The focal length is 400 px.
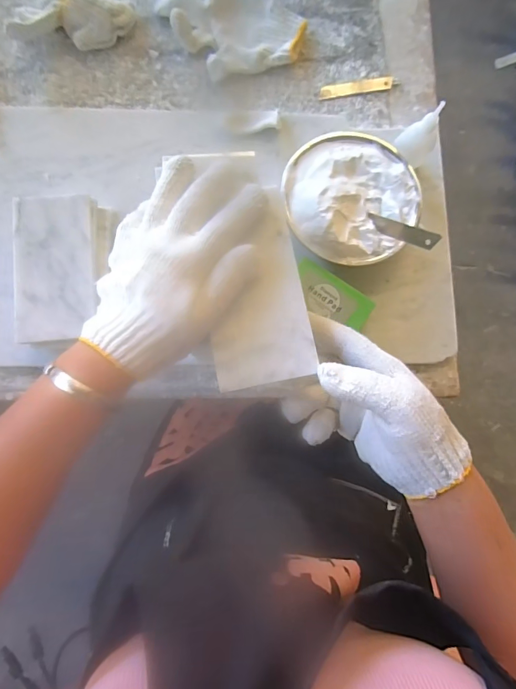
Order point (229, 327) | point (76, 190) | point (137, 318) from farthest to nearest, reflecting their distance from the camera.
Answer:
point (76, 190) > point (229, 327) > point (137, 318)

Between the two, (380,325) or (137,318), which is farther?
(380,325)

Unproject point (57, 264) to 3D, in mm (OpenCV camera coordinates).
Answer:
(-201, -80, 403)

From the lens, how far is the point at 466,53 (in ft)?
4.831

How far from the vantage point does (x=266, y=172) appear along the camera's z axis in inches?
18.45

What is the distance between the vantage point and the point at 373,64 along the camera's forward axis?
1.672 ft

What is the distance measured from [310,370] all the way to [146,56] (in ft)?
1.497

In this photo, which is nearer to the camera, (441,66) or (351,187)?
(351,187)

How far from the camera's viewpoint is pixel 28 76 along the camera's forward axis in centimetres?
48.2

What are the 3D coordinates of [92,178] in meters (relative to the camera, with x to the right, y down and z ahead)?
(-0.191, -0.191, 0.462)

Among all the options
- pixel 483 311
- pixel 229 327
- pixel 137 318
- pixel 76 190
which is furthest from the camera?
pixel 483 311

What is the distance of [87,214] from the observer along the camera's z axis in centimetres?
41.4

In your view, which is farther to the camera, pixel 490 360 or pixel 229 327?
pixel 490 360

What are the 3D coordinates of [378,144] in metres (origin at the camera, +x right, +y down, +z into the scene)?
(0.131, -0.218, 0.440)

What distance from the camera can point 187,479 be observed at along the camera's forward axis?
1.560 feet

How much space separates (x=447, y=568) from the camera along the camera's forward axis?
1.000ft

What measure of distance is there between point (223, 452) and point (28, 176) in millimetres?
398

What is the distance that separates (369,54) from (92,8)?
335 millimetres

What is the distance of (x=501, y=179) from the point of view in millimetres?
1416

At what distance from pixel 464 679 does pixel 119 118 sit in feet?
1.897

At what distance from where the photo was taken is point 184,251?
0.904ft

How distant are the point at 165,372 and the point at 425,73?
49.8 centimetres

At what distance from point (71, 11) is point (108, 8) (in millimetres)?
41
